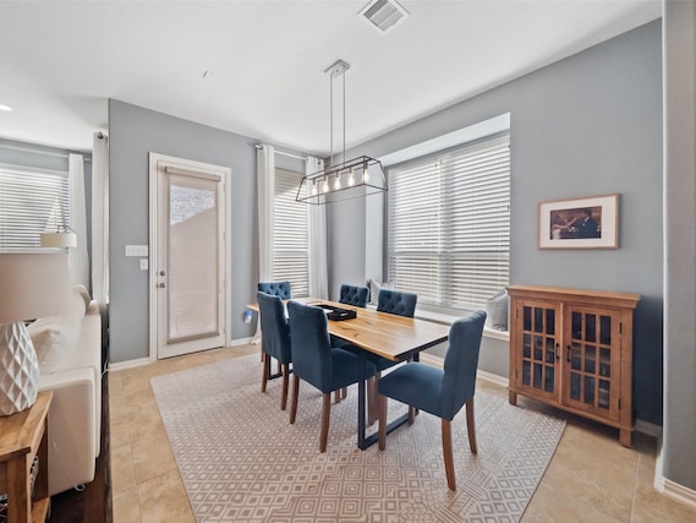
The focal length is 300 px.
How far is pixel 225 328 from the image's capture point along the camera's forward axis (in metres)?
3.99

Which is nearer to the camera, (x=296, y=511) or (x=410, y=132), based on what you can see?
(x=296, y=511)

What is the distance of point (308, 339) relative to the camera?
2023 mm

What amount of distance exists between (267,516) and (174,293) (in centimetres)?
287

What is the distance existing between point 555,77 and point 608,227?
4.39ft

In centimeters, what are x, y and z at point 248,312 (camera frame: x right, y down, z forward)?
(-141, 72, 423)

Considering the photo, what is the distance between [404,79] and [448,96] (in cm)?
60

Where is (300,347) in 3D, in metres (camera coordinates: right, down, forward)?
(-0.34, 0.60, 2.12)

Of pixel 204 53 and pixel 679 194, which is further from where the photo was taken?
pixel 204 53

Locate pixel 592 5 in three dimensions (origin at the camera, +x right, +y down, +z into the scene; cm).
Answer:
(160, -168, 208)

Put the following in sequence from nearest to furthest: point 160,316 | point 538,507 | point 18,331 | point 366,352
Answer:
1. point 18,331
2. point 538,507
3. point 366,352
4. point 160,316

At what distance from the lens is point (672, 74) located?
1.68 meters

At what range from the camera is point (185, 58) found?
2501 mm

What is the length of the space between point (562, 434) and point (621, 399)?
17.5 inches

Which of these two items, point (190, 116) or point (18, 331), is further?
point (190, 116)

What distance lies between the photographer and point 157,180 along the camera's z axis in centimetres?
344

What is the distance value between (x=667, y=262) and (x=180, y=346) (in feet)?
14.3

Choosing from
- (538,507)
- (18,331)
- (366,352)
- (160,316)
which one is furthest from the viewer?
(160,316)

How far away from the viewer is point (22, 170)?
4.17m

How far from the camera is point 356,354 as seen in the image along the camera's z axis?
2.43 metres

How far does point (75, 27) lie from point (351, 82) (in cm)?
216

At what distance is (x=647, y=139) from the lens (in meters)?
2.24

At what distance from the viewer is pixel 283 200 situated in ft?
15.3
